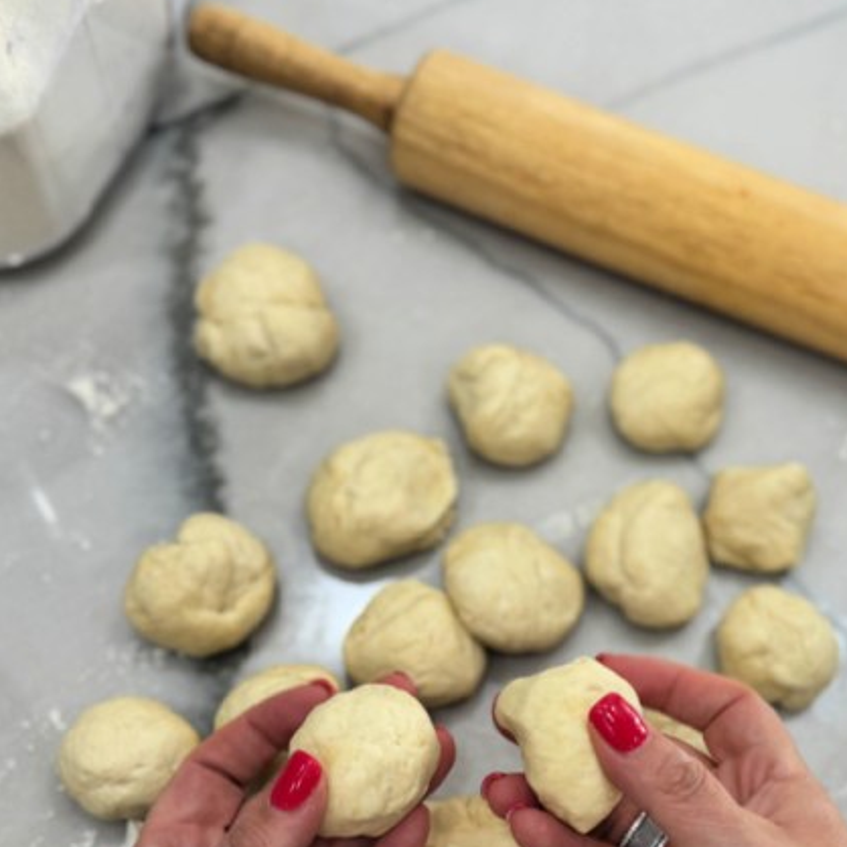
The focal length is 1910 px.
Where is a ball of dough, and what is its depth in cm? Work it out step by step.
Position in the image: (564, 738)
Opposite edges: (552, 667), (578, 831)
Span in pixels = √((578 - 552)² + (831 - 667)²) = 166 px
Real span ≈ 5.2 cm
Depth = focal length · real span / span in pixels = 1910 · 5.2 / 166 = 59.8 cm
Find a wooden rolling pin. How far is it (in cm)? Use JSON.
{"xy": [734, 242], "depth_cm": 71.1}
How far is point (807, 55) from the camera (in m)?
0.805
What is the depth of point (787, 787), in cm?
59.0
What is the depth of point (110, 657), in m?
0.686
